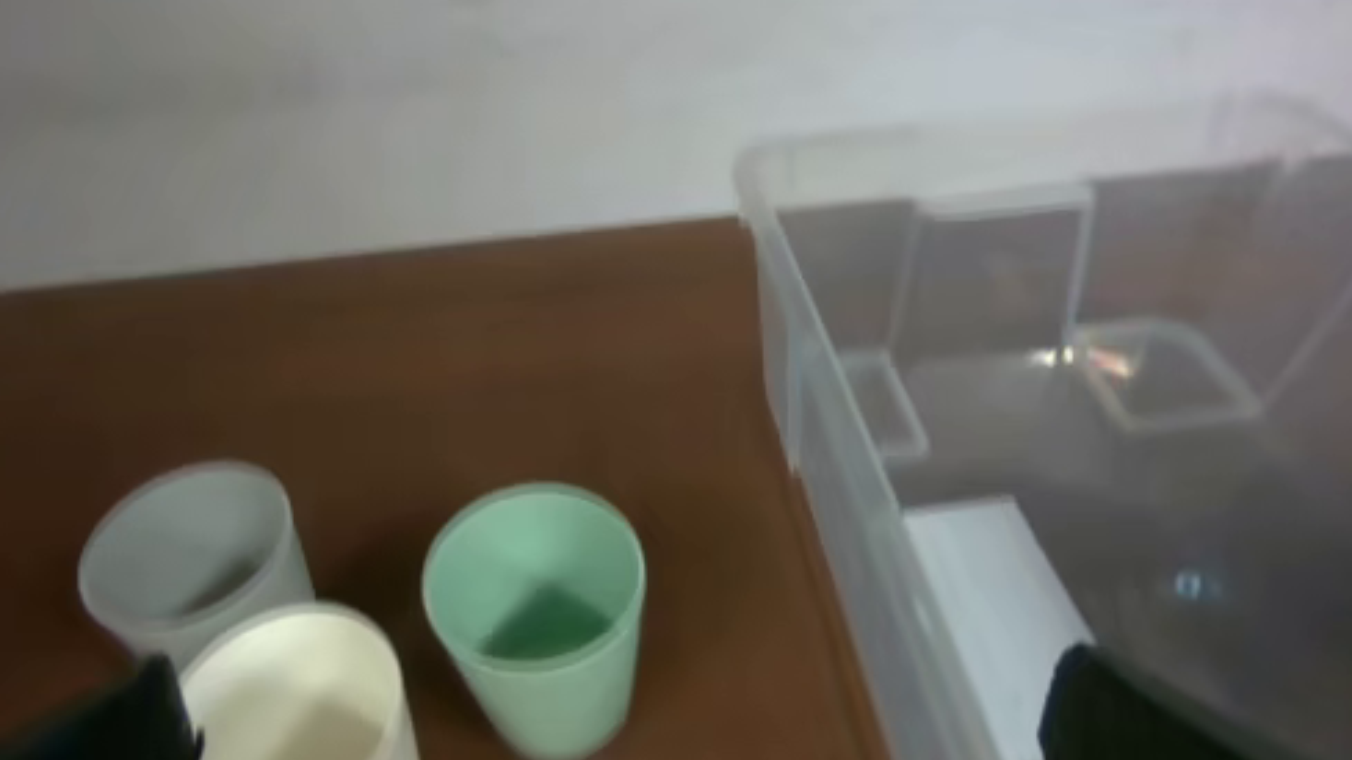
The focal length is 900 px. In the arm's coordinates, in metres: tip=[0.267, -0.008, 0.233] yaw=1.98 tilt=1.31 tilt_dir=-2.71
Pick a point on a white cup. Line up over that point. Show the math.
White cup: at (277, 678)
Where the gripper would land: below the picture
Offset right in the picture ≈ -0.136 m
Offset up in the picture ≈ 0.119 m
Picture right, in the arm's axes = (cos(yaw), sin(yaw)) = (cos(1.98), sin(1.98)) = (-0.398, 0.917)
Picture up, in the arm's axes = (-sin(yaw), cos(yaw)) = (-0.917, -0.398)
Move = offset right * picture right + offset up * picture up = -0.136 * (-0.398, 0.917) + 0.119 * (-0.917, -0.398) = (-0.055, -0.172) m
Target = tip + move = (0.267, -0.008) + (-0.055, -0.172) = (0.212, -0.180) m
Distance to move = sqrt((-0.055)^2 + (-0.172)^2) = 0.181 m
Lined up to begin with (within 0.02 m)? 0.181 >= 0.02, so no
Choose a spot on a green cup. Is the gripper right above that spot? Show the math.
Green cup: at (534, 556)
Where the gripper would land: below the picture
Offset right in the picture ≈ -0.051 m
Offset up in the picture ≈ 0.175 m
Picture right, in the arm's axes = (cos(yaw), sin(yaw)) = (cos(1.98), sin(1.98)) = (-0.398, 0.917)
Picture up, in the arm's axes = (-sin(yaw), cos(yaw)) = (-0.917, -0.398)
Move = offset right * picture right + offset up * picture up = -0.051 * (-0.398, 0.917) + 0.175 * (-0.917, -0.398) = (-0.140, -0.116) m
Target = tip + move = (0.267, -0.008) + (-0.140, -0.116) = (0.127, -0.124) m
Distance to move = sqrt((-0.140)^2 + (-0.116)^2) = 0.182 m
Lined up (within 0.02 m)? 0.182 >= 0.02, so no
